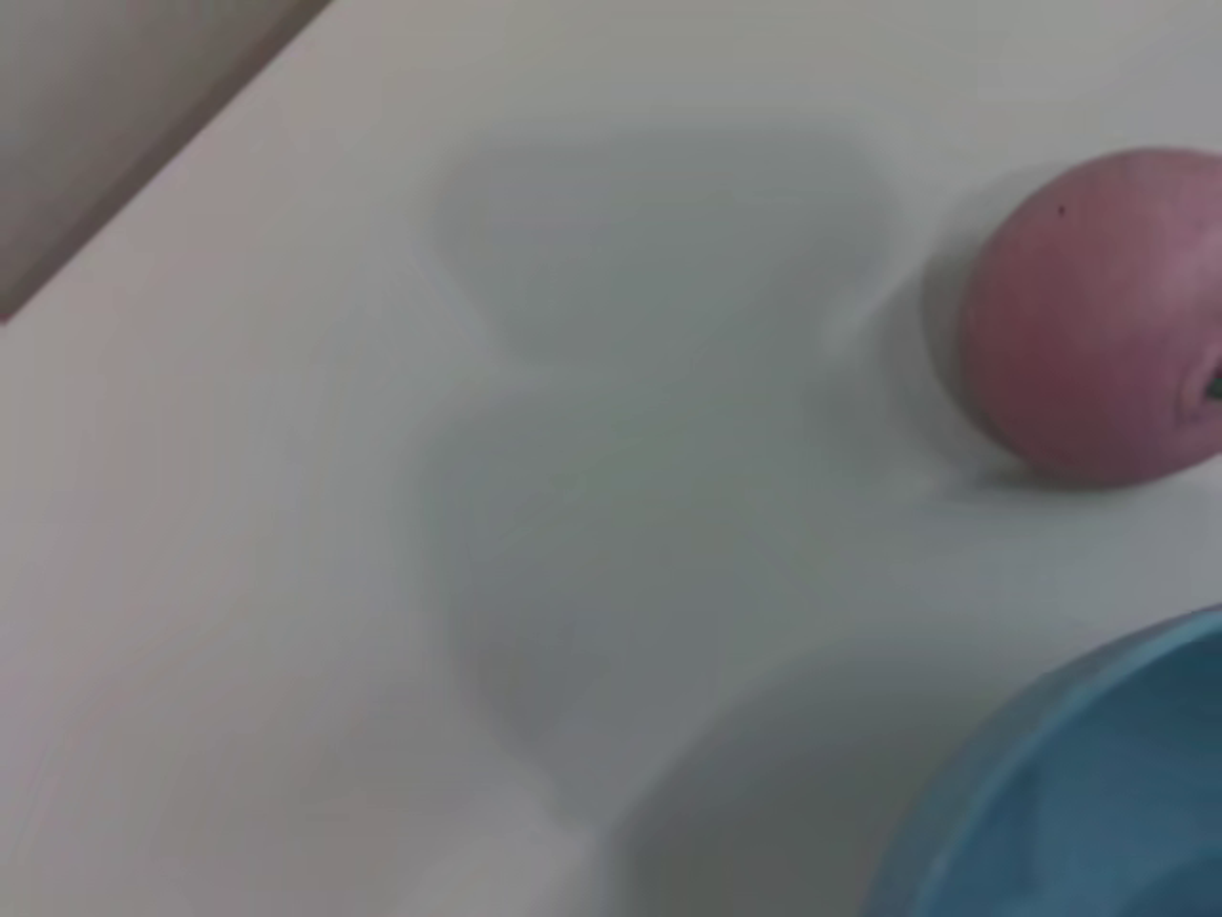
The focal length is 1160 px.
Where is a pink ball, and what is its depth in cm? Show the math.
Pixel: (1093, 316)
Edge pixels: (1088, 163), (1088, 486)
Size in the image = 486 − 163 = 323 px
Physical size ≈ 6.3 cm
Depth = focal length × physical size / size in the image = 1160 × 6.3 / 323 = 22.6 cm
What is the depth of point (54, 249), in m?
0.324
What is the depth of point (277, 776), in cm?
26.8
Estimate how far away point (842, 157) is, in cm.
27.2
